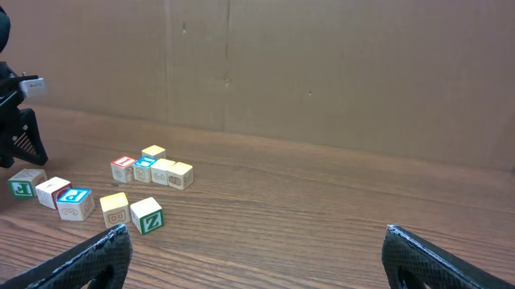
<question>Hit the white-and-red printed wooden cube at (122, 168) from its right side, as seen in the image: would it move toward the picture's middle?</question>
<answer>no</answer>
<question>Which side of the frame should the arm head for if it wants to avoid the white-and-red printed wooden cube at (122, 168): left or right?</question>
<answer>right</answer>
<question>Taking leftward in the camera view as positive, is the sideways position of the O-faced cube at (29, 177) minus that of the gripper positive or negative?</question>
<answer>positive</answer>
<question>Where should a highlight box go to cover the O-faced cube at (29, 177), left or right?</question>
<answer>left</answer>
